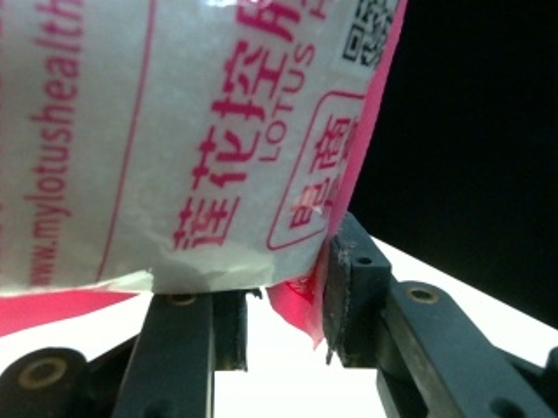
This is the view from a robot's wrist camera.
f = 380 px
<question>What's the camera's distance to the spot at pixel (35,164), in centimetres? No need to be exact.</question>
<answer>5 centimetres</answer>
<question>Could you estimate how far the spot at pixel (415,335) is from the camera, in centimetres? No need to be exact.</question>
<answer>6 centimetres</answer>
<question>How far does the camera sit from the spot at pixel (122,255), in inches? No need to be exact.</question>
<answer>2 inches</answer>
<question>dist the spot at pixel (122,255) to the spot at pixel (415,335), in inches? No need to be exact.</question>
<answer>2 inches</answer>
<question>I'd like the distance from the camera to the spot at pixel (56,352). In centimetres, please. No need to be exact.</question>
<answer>6 centimetres</answer>
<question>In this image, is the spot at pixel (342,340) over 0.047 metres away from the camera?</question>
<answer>yes</answer>
